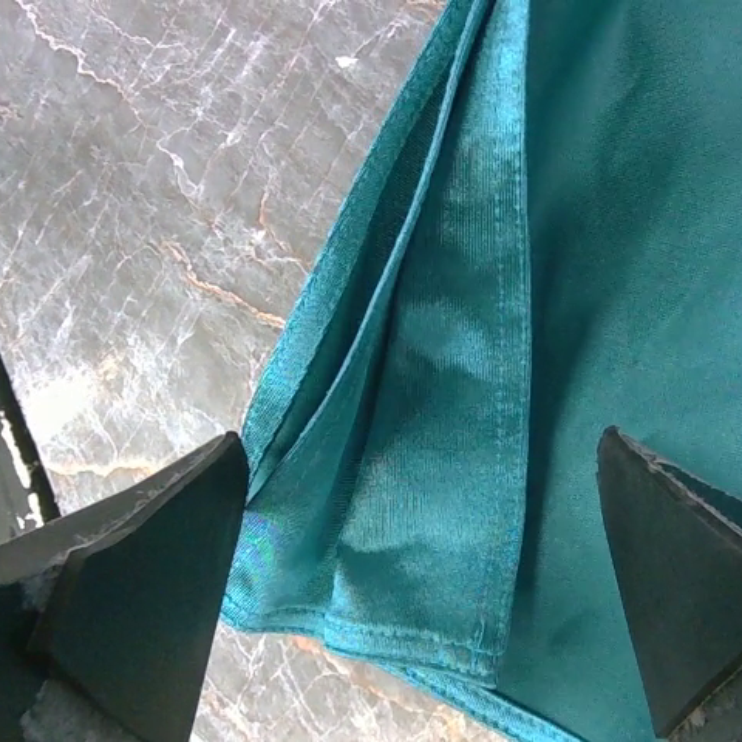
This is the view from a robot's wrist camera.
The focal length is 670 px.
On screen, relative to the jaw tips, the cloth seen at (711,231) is higher.
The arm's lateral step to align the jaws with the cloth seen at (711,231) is 7cm right.
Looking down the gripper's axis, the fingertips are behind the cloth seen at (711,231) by 5cm.
